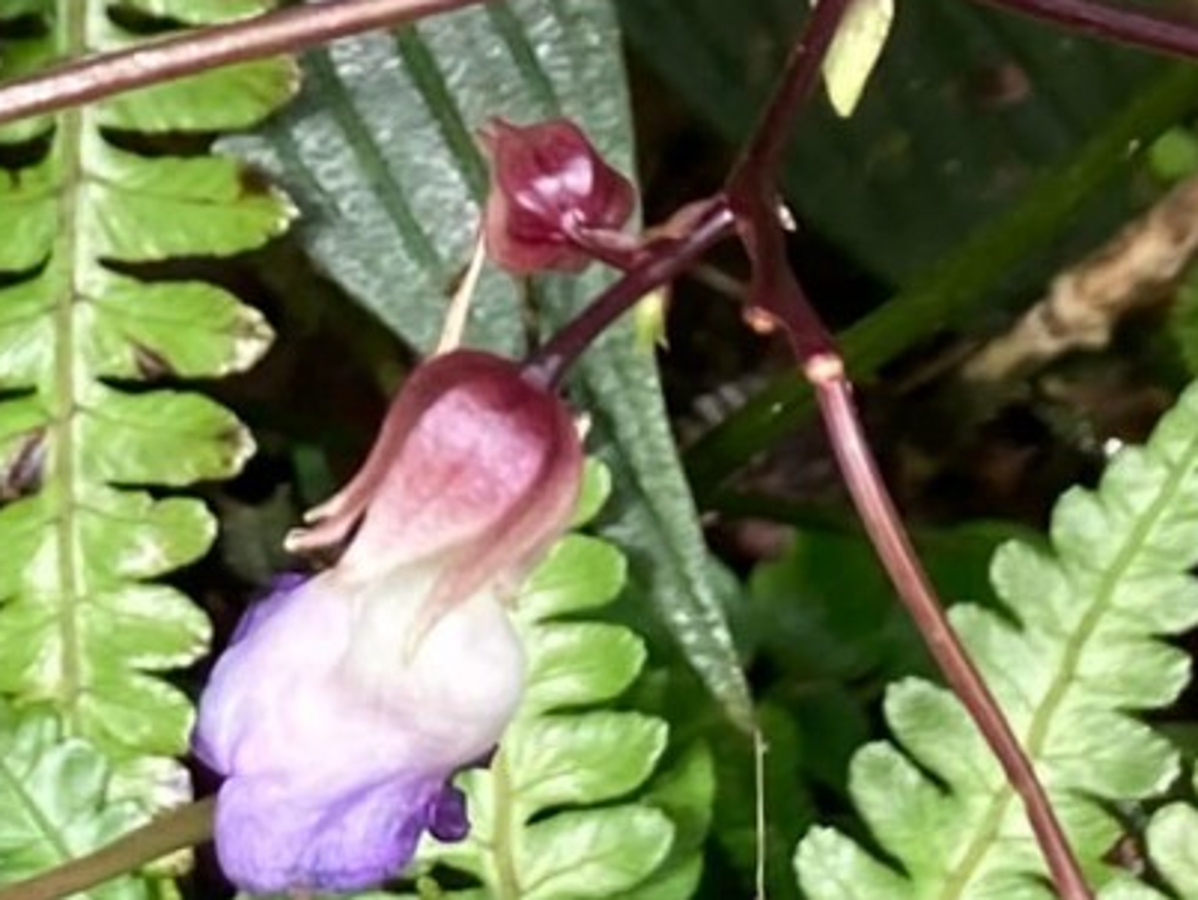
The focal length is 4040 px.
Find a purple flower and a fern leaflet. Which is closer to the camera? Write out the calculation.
Purple flower: pixel (391, 639), depth ≈ 21.7 cm
Fern leaflet: pixel (970, 853), depth ≈ 24.7 cm
Depths: 21.7 < 24.7
Answer: purple flower
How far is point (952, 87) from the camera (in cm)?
31.7
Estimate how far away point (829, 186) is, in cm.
31.5
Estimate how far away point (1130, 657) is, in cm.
24.7
